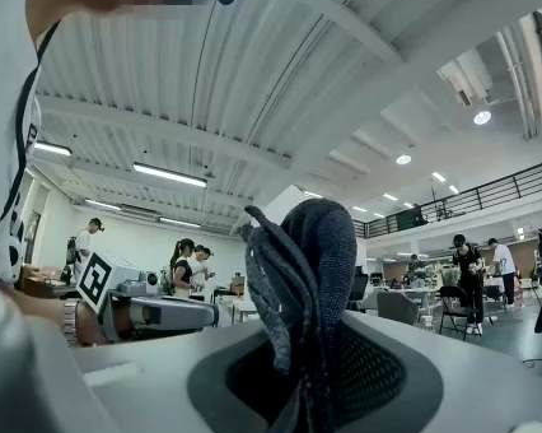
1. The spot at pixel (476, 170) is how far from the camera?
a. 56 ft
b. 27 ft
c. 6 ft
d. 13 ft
d
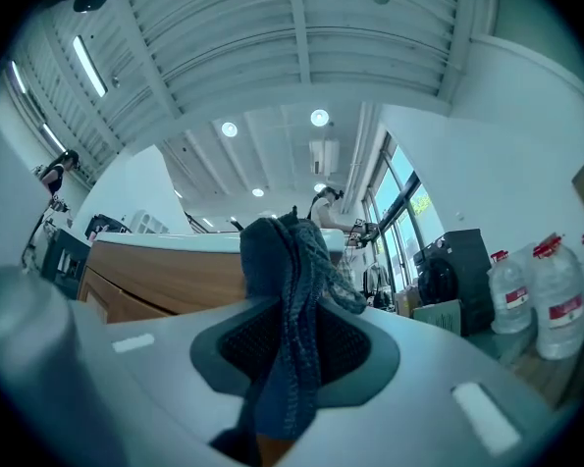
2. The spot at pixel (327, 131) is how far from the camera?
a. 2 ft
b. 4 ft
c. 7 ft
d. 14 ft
d
